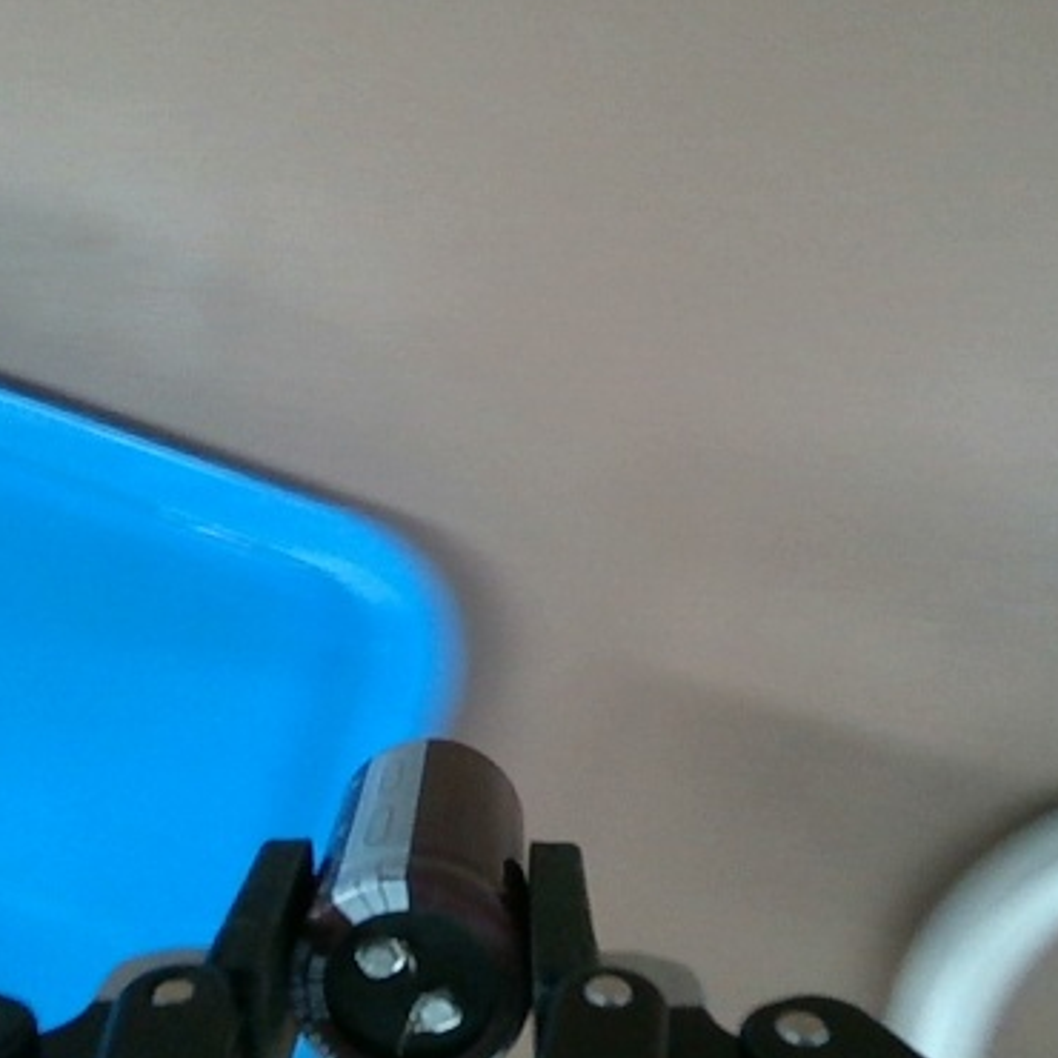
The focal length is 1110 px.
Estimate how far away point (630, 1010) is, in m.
0.115
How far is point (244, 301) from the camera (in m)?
0.293
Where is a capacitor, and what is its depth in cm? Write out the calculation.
Position in the image: (413, 913)
Edges: (307, 915), (527, 915)
Size in the image = 527 − 307 = 220 px
Real size ≈ 2.8 cm
Depth = focal length × real size / size in the image = 1110 × 2.8 / 220 = 14.1 cm
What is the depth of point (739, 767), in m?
0.294
